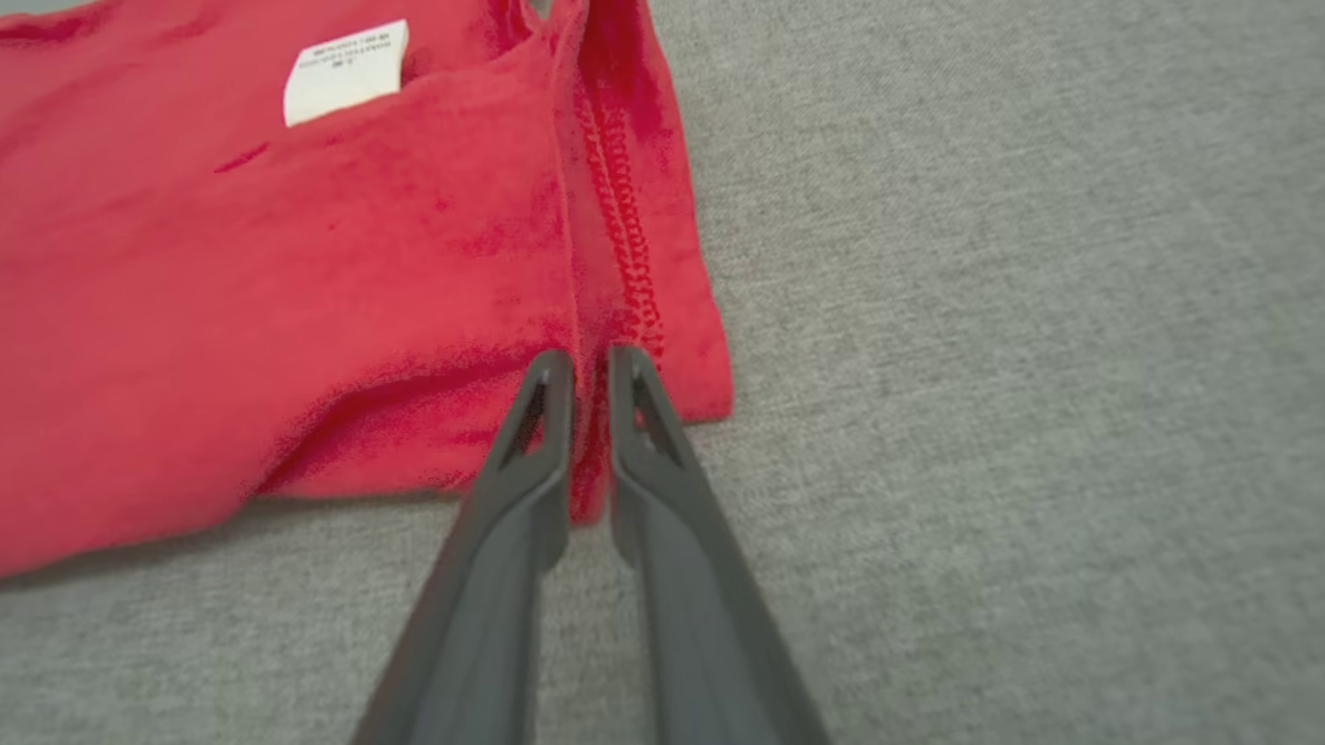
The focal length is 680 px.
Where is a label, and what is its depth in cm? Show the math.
Pixel: (349, 66)
Edge pixels: (284, 91), (403, 53)
Size in the image = sqrt((403 - 284)^2 + (91 - 53)^2) = 125 px
True size ≈ 2.8 cm
Depth = focal length * true size / size in the image = 680 * 2.8 / 125 = 15.2 cm
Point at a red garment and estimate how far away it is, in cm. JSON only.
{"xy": [122, 306], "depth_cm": 14.0}
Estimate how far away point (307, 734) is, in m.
0.10
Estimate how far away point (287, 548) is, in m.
0.12
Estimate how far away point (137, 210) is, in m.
0.15
